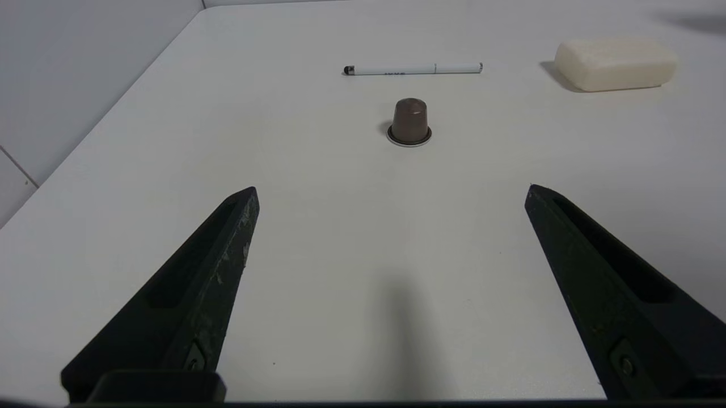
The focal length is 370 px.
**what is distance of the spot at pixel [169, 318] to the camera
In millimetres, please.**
80

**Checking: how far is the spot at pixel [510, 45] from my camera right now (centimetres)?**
48.3

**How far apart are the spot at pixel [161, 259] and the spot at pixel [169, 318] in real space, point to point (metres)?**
0.220

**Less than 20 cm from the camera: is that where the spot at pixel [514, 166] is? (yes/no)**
no

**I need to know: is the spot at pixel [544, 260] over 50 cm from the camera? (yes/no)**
no

